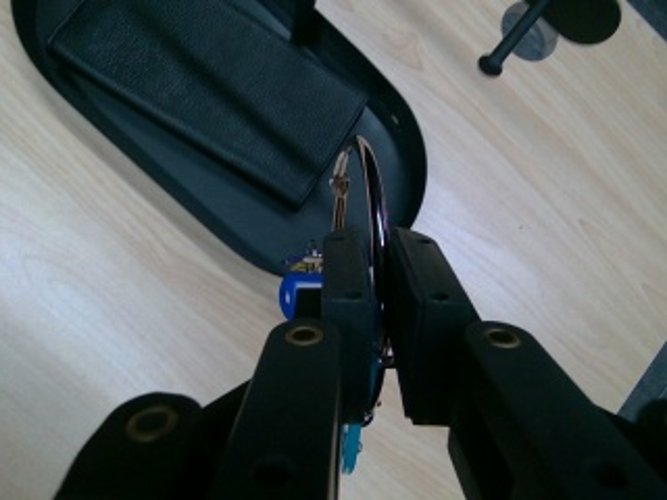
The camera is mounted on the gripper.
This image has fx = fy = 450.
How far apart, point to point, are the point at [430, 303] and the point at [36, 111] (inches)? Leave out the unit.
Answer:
12.6
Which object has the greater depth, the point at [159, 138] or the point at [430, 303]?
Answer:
point at [159, 138]
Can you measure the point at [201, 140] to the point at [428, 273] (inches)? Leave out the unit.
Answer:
9.7
